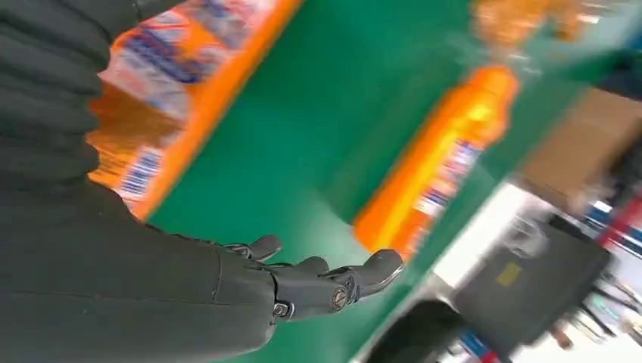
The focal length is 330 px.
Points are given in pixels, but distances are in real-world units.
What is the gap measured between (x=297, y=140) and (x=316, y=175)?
54mm

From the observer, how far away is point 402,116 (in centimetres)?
37.8

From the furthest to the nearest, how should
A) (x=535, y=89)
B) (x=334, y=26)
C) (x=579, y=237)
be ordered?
(x=579, y=237) > (x=535, y=89) > (x=334, y=26)

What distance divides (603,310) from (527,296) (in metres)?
3.698

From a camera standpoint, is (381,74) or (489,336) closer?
(381,74)

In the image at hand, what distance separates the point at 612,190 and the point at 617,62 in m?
0.269

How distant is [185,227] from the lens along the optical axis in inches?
11.02

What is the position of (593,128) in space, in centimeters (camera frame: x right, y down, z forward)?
(53.0, -10.9, 63.2)

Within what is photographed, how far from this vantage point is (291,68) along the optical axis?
26.0 centimetres

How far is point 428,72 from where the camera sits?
36.2cm

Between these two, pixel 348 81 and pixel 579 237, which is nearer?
pixel 348 81

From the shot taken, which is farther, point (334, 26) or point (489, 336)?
point (489, 336)

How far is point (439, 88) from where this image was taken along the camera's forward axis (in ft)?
1.282

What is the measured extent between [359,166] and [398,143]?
0.062m

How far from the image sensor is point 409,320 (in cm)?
81.8

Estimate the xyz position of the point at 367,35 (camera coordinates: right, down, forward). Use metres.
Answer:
(0.041, -0.131, 0.287)

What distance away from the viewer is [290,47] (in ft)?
0.820

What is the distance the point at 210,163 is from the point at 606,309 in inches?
180.42

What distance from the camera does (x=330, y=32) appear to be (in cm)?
26.3

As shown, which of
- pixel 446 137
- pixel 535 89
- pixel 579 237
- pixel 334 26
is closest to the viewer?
pixel 334 26

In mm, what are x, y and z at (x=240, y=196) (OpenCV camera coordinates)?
(-74, 11, 298)

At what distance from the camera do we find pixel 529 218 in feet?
2.952

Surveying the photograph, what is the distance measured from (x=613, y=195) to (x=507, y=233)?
30.4cm
